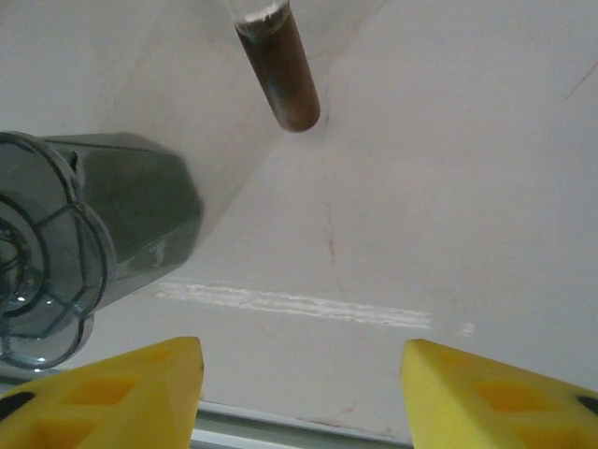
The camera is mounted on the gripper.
The spot at pixel (x=37, y=142) — depth in cm?

12.9 centimeters.

Which of these two is further from the camera: the spot at pixel (x=239, y=63), the spot at pixel (x=59, y=331)?

The spot at pixel (x=239, y=63).

Is it the spot at pixel (x=210, y=425) or the spot at pixel (x=31, y=296) that's farther from the camera?

The spot at pixel (x=210, y=425).

How far from the camera would you say the spot at pixel (x=484, y=296) is in cm?

21.0 centimeters.

The spot at pixel (x=60, y=137) is how far from the camera in cm?

23.1 centimeters.

what's the real distance the spot at pixel (x=239, y=63) to the spot at pixel (x=31, y=296)
[cm]

15.5 centimeters.

